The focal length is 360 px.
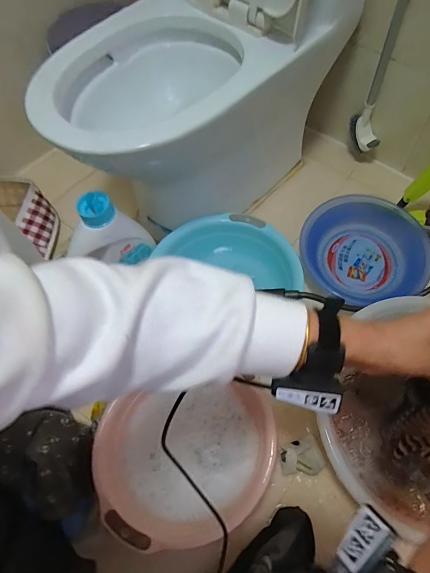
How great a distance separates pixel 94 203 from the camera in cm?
68.0

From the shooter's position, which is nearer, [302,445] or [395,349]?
[395,349]

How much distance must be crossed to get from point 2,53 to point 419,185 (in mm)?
977

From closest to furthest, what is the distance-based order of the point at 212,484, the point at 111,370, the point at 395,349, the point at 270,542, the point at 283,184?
the point at 111,370
the point at 395,349
the point at 270,542
the point at 212,484
the point at 283,184

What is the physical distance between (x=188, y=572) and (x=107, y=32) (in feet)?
3.084

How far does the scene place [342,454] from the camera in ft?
1.893

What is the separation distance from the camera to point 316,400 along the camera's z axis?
332 millimetres

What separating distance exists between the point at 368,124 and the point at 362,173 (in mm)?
127

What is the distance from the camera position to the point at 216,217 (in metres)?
0.811

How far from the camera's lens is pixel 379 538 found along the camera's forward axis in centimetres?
23.2

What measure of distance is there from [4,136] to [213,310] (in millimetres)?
1098

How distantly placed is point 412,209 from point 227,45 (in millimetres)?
552

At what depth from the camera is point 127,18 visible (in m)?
0.715

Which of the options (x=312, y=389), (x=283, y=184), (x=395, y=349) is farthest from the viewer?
(x=283, y=184)

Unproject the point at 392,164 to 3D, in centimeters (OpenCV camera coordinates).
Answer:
(48.3, -32.6, 90.9)

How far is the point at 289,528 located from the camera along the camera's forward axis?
0.590 metres

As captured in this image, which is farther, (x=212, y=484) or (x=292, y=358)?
(x=212, y=484)

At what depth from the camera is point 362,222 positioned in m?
0.818

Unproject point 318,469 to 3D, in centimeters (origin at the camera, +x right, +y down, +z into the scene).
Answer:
(19.4, 33.6, 64.0)

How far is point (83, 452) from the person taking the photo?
2.091 feet

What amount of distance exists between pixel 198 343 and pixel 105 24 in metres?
0.698

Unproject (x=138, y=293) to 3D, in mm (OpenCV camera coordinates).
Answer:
(-49, 5, 263)
